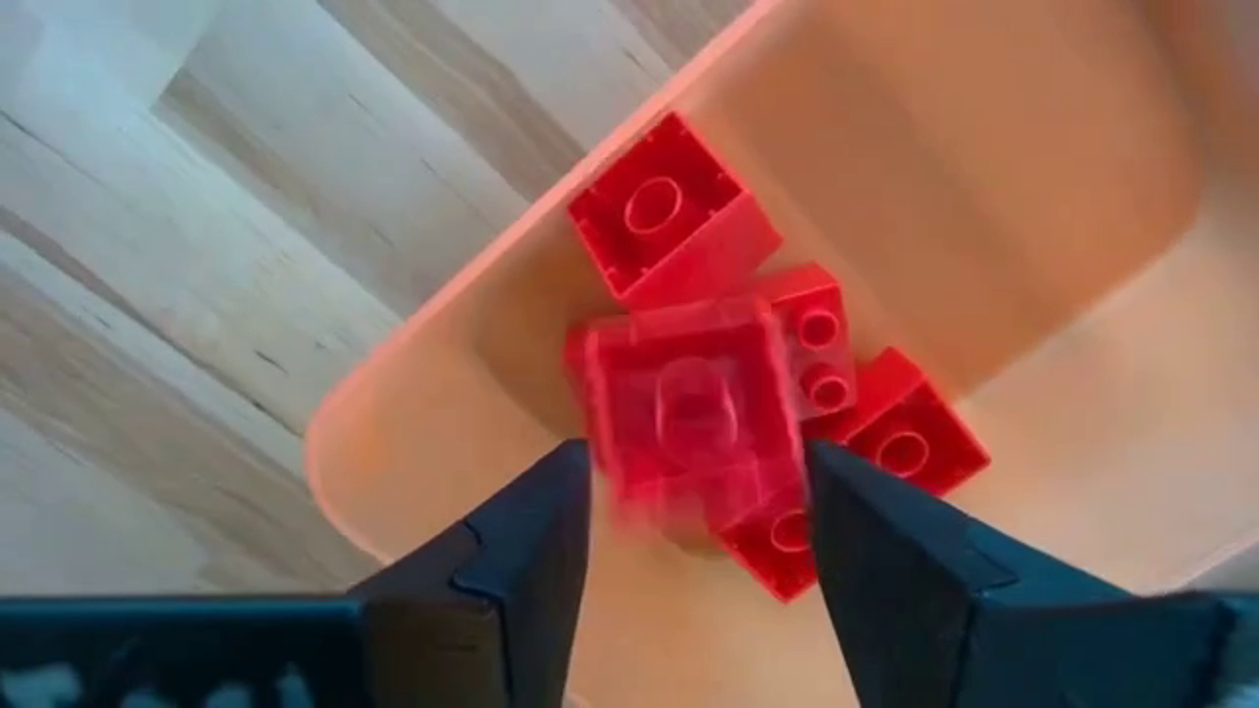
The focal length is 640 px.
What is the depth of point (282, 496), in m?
0.18
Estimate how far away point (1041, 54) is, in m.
0.14
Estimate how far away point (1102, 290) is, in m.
0.16
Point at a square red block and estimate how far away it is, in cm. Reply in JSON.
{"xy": [801, 292], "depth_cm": 13.7}
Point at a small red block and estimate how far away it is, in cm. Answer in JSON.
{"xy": [679, 236], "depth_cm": 12.5}
